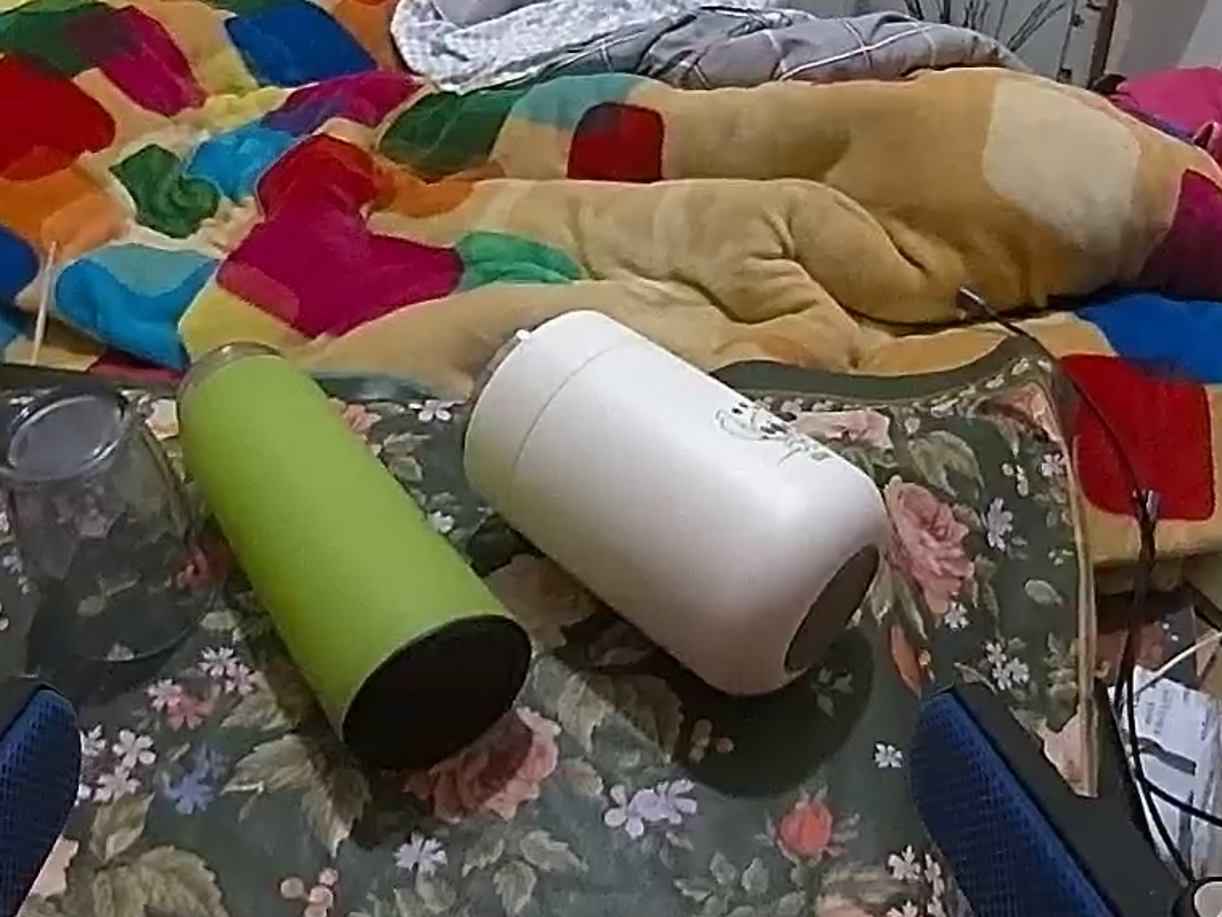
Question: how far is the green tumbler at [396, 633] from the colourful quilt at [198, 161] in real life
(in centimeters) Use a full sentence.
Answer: Measured in 3D, the distance from the colourful quilt at [198, 161] to the green tumbler at [396, 633] is 74.0 centimetres.

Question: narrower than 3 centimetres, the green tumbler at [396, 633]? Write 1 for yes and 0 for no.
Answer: 0

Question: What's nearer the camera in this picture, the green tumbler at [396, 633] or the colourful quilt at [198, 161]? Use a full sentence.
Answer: Of the green tumbler at [396, 633] and the colourful quilt at [198, 161], the camera is closer to the green tumbler.

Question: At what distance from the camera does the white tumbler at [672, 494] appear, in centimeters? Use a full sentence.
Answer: Seen from the camera, the white tumbler at [672, 494] lies at a depth of 29.7 centimetres.

